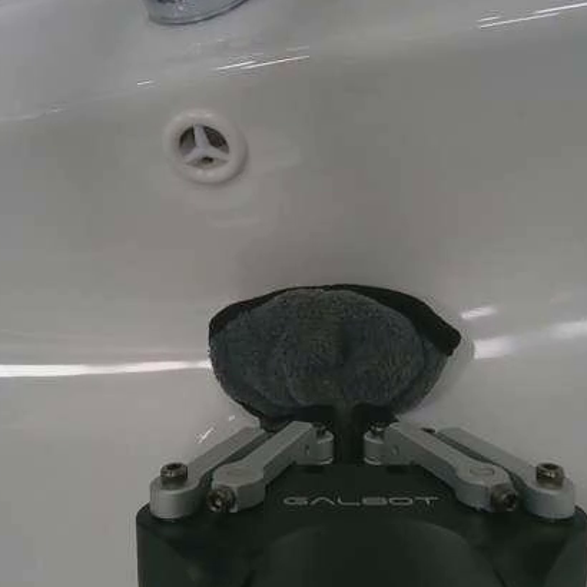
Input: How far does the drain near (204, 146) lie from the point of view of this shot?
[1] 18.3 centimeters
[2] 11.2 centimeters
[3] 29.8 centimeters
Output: 1
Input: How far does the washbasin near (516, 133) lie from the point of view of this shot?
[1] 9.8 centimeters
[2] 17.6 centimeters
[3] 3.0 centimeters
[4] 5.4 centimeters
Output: 2
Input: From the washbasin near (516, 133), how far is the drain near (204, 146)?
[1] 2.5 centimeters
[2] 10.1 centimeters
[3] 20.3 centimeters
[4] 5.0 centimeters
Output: 2
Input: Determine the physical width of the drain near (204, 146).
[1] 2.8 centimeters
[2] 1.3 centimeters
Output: 1
